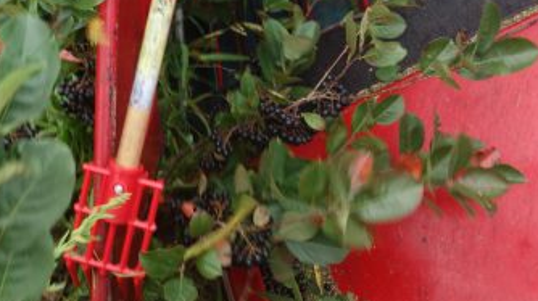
closest to lens, the surface at <427, 7> or the printed label on handle: The printed label on handle.
distant one of the red plastic tool head, the surface at <28, 239>: The red plastic tool head.
point-to-point distance the surface at <427, 7>–the surface at <105, 164>: 2 ft.
more remote of the surface at <31, 150> and the surface at <105, 164>: The surface at <105, 164>.
